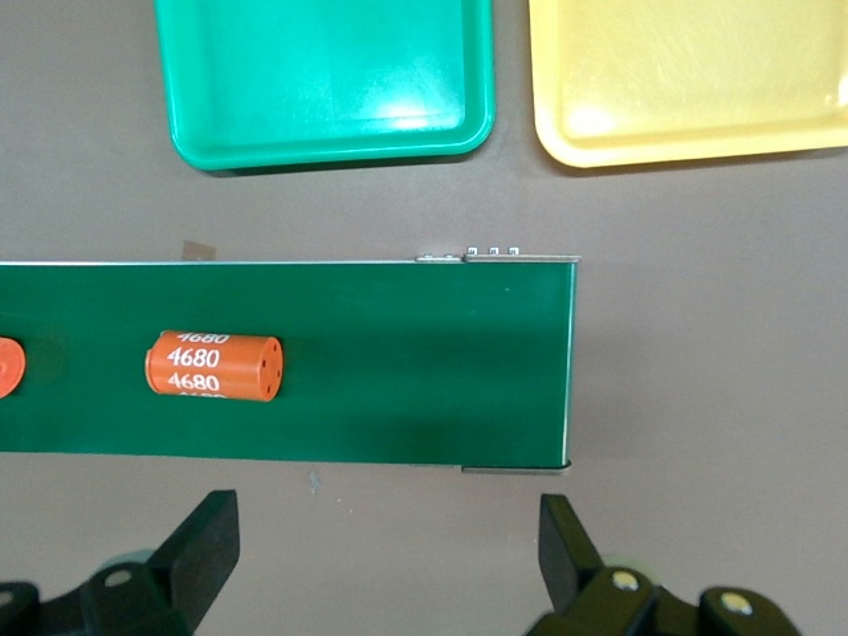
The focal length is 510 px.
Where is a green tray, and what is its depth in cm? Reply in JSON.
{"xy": [419, 363], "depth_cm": 36.9}
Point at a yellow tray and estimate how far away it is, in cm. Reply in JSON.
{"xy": [643, 80], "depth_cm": 39.0}
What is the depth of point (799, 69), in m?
0.381
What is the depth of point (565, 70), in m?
0.392
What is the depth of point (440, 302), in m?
0.361
